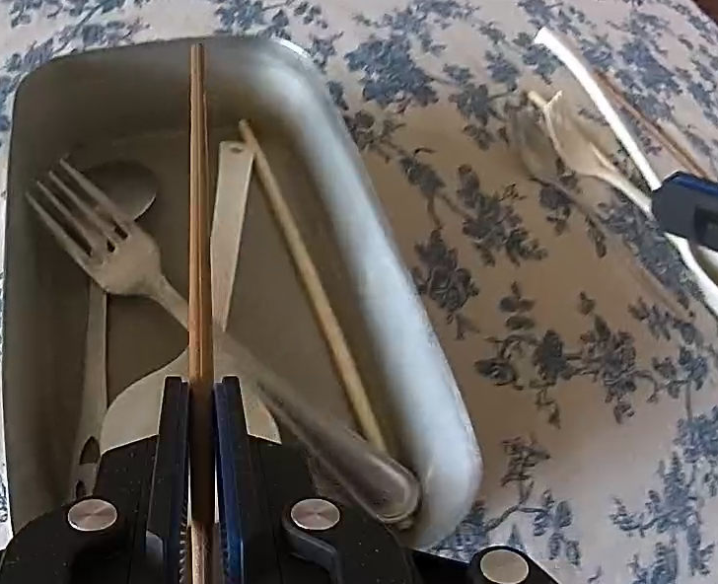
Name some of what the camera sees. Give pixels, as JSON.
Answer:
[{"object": "brown chopstick", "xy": [199, 206]}]

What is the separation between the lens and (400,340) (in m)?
0.200

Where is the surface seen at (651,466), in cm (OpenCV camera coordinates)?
(12.9, 7.4, 23.2)

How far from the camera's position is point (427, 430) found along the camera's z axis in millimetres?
188

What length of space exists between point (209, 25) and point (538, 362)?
0.261 metres

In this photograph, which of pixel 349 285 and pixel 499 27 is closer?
pixel 349 285

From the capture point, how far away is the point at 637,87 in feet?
1.284

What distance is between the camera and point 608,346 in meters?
0.260

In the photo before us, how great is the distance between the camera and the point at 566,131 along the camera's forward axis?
0.338 metres

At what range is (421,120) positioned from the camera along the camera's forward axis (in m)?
0.315

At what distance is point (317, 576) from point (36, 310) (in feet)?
0.516

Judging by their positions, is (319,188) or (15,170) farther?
(319,188)

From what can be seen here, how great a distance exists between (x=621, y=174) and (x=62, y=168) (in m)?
0.296

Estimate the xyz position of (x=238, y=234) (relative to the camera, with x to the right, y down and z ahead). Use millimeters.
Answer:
(-46, -22, 227)

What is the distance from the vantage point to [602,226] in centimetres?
30.1

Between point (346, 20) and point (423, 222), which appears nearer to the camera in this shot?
point (423, 222)

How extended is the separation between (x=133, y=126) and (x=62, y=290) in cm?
9.0

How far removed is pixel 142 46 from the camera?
0.227 meters
